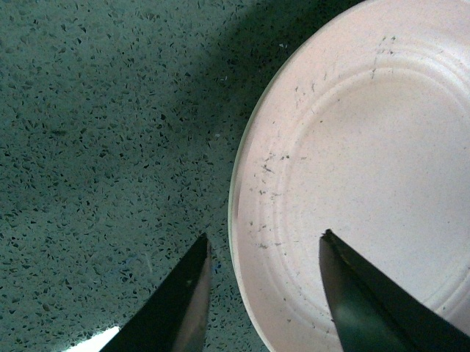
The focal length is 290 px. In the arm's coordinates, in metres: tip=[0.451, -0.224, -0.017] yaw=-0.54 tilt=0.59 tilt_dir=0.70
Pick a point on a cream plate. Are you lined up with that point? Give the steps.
Cream plate: pixel (355, 147)
Spot straight below the gripper: (235, 227)
Gap right in the image ≈ 0.077 m
Gap up in the image ≈ 0.045 m
Image right, in the arm's axes = (cos(yaw), sin(yaw)) = (cos(-0.54), sin(-0.54)) = (0.858, -0.514)
Image up, in the arm's axes = (-sin(yaw), cos(yaw)) = (0.514, 0.858)
Move = gap right × image right + gap up × image up = 0.077 × (0.858, -0.514) + 0.045 × (0.514, 0.858) = (0.089, -0.001) m
Target = tip + move = (0.451, -0.224) + (0.089, -0.001) = (0.540, -0.225) m
Length of the move = √(0.089² + (-0.001)²) = 0.089 m
Lined up (within 0.02 m)? 0.089 ≥ 0.02, so no
